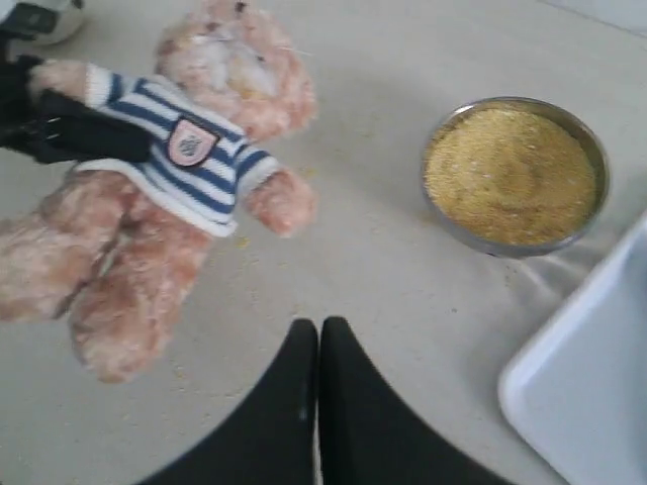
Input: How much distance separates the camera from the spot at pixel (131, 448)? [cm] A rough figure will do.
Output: 41
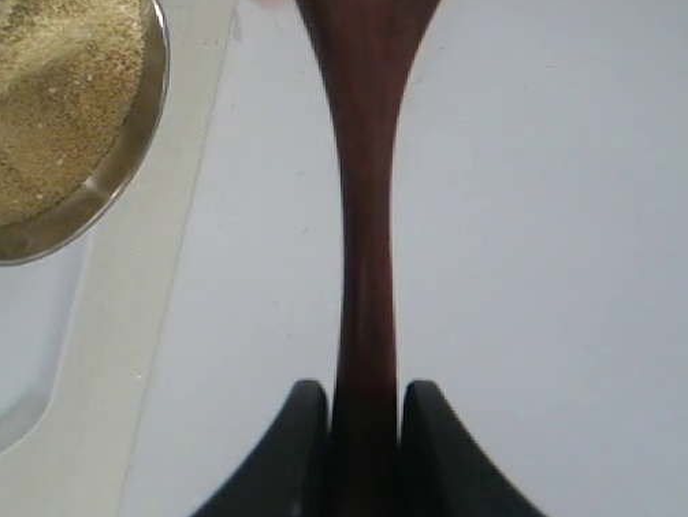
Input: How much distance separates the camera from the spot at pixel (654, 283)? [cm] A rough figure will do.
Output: 45
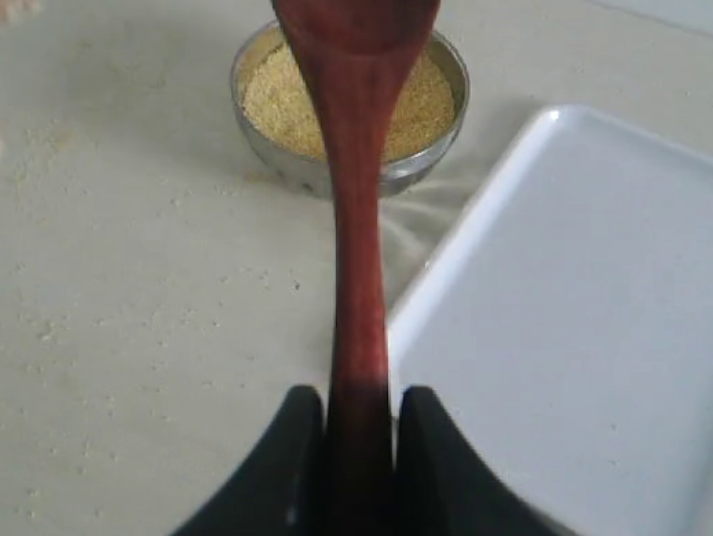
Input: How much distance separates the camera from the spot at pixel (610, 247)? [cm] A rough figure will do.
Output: 41
